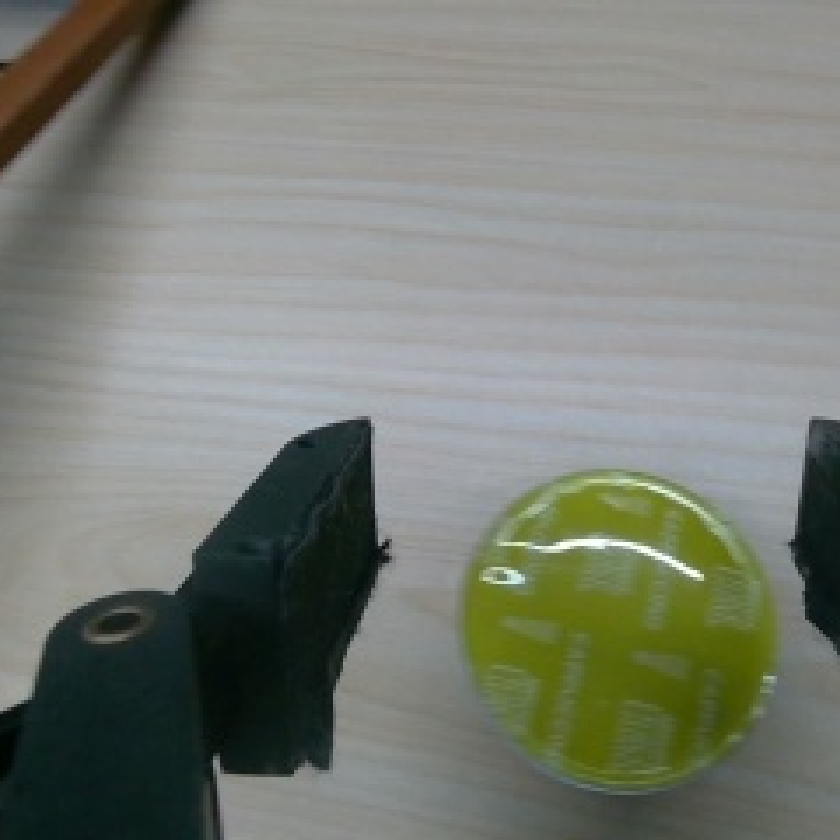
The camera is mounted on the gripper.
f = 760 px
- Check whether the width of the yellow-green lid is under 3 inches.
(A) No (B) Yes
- B
